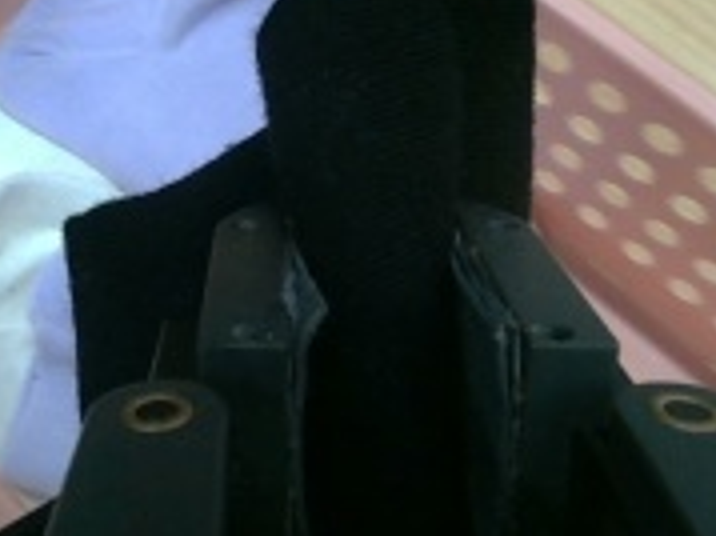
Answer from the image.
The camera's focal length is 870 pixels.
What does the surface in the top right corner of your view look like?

Pale, wood-like surface

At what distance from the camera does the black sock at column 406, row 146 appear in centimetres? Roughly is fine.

9 cm.

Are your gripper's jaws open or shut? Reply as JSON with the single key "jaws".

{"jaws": "open"}

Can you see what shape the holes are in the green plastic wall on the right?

Round, but the wall is pink, not green.

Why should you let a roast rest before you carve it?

Resting lets the juices settle back into the meat, so less runs out when it's cut.

